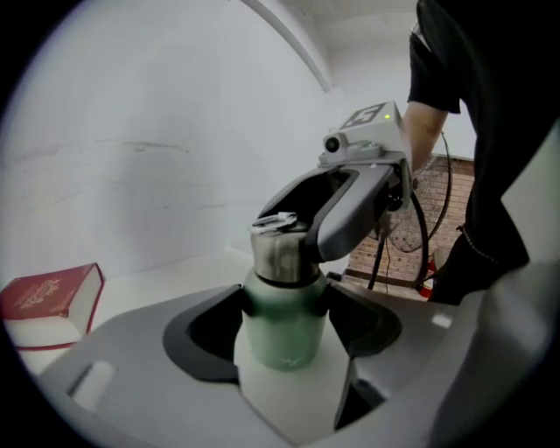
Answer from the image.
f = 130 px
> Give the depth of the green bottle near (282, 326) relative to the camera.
9 cm.
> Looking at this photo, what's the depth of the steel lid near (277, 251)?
9 cm.
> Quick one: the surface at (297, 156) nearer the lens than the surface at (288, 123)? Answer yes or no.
No.
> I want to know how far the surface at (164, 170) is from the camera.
23 cm.
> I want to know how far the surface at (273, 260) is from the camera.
9 cm.
